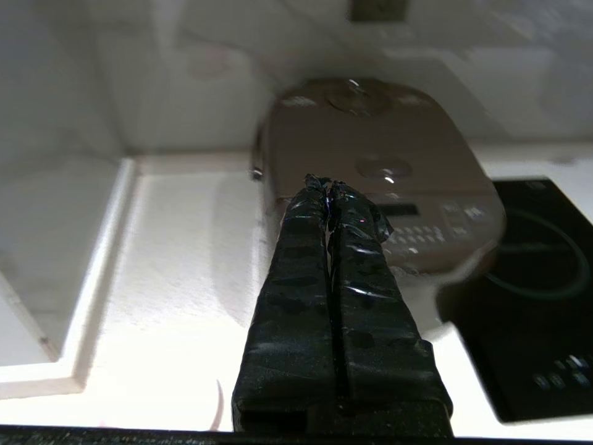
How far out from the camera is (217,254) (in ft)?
1.939

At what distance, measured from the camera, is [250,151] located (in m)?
0.738

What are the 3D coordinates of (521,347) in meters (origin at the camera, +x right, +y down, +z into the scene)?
(0.277, 0.154, 0.497)

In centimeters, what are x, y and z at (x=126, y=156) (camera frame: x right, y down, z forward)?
(-29.8, -11.5, 69.8)

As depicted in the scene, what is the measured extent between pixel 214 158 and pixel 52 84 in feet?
1.059

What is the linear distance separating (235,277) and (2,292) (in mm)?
283

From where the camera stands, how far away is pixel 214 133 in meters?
0.711

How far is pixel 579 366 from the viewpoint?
481mm

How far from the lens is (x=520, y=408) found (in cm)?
44.7

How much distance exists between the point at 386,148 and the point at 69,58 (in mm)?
399

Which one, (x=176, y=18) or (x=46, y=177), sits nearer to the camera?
(x=46, y=177)

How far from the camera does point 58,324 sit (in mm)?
415

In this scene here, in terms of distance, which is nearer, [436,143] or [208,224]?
[436,143]

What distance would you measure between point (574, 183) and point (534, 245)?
0.664 ft

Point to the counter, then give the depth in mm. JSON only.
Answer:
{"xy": [180, 247], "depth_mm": 597}

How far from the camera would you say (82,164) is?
506 mm

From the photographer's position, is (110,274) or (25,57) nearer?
(25,57)

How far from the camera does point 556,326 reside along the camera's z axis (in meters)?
0.521
